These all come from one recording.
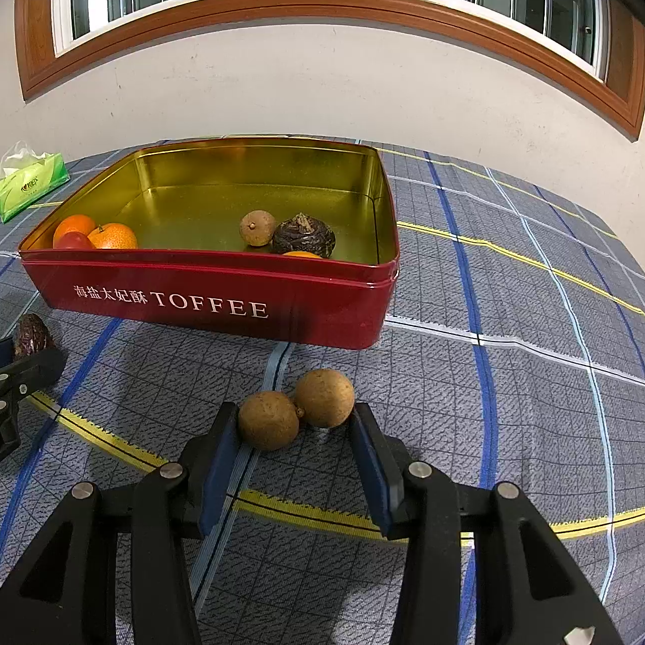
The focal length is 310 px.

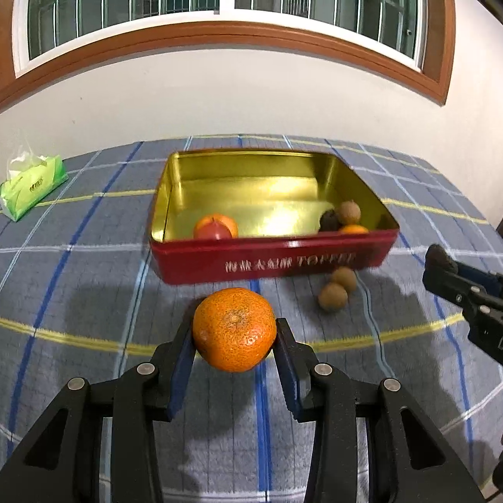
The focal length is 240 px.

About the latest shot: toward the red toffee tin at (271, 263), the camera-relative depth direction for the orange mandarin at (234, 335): farther
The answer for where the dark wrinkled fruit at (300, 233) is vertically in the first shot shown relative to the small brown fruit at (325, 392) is up.
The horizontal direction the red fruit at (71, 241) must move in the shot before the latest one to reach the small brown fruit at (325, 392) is right.
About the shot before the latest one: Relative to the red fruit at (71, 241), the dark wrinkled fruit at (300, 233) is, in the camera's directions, 13.7 centimeters to the right, 0.3 centimeters up and 3.1 centimeters forward.
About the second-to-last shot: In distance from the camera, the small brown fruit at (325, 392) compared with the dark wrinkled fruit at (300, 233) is closer.
